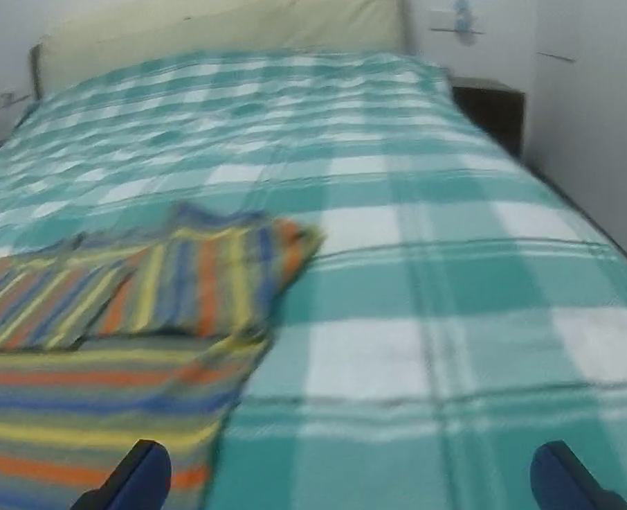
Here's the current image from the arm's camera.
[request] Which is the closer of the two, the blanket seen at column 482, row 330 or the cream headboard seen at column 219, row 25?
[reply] blanket
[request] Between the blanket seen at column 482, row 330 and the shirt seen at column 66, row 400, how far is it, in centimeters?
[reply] 29.1
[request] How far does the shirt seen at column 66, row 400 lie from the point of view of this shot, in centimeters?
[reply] 24.7
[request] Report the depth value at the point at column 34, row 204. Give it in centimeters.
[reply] 65.6
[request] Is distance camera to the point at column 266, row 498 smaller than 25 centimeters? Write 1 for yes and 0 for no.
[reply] 1
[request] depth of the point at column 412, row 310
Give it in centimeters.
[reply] 29.7
